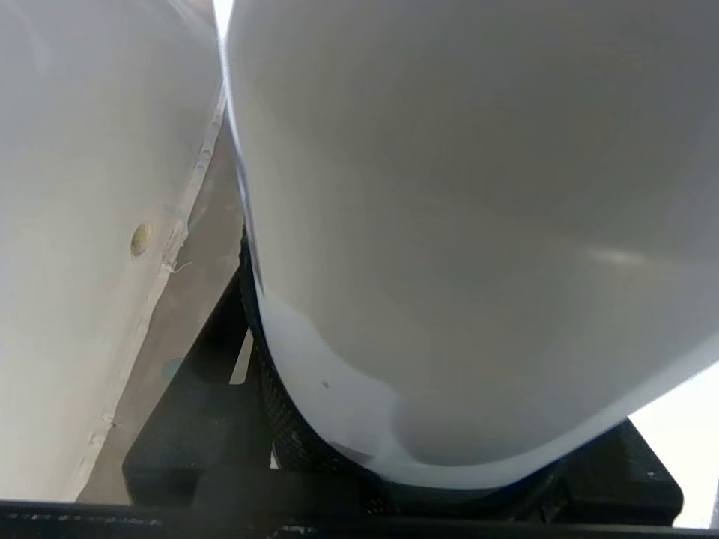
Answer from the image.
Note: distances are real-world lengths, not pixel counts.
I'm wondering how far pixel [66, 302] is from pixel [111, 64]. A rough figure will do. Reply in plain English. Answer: A straight line from pixel [111, 64] to pixel [66, 302] would be 0.10 m long.
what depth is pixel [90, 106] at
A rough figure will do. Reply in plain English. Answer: The estimated depth of pixel [90, 106] from the camera is 0.19 m.
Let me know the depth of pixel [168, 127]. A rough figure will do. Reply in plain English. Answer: The camera is separated from pixel [168, 127] by 0.24 m.
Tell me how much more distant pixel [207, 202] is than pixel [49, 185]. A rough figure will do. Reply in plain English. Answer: The distance from the camera to pixel [207, 202] exceeds that to pixel [49, 185] by 0.11 m.
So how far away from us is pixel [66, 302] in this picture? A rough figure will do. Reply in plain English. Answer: From where the picture was taken, pixel [66, 302] is about 0.21 m away.
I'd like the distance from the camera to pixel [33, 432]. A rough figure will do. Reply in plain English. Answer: The distance from the camera to pixel [33, 432] is 0.21 m.
